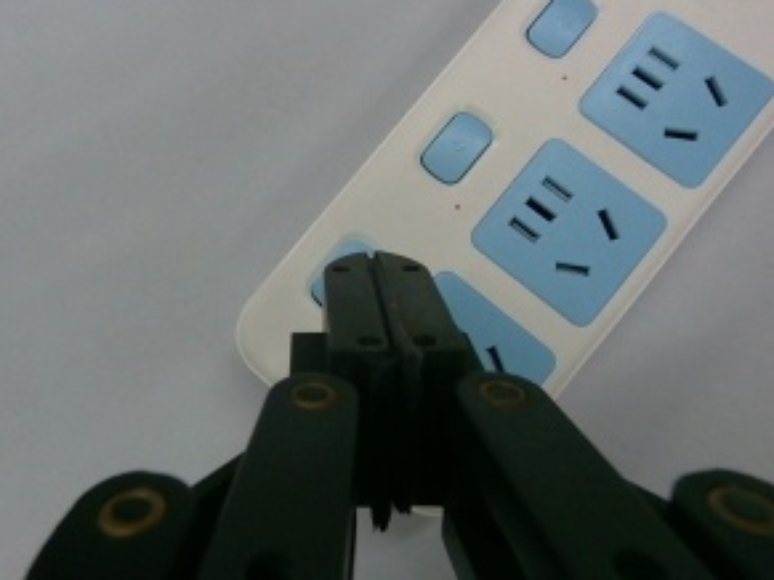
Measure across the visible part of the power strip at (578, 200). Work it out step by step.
Real size ≈ 7.1 cm
Edges: (436, 79), (659, 268)
Size in pixels = √((659 - 436)² + (268 - 79)²) = 292 px
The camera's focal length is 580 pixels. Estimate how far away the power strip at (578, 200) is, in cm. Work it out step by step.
Distance = focal length × real size / size in pixels = 580 × 7.1 / 292 = 14.1 cm
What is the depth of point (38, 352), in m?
0.178
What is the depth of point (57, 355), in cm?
17.7
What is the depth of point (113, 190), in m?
0.184
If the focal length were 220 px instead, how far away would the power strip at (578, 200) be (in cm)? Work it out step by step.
Distance = focal length × real size / size in pixels = 220 × 7.1 / 292 = 5.3 cm
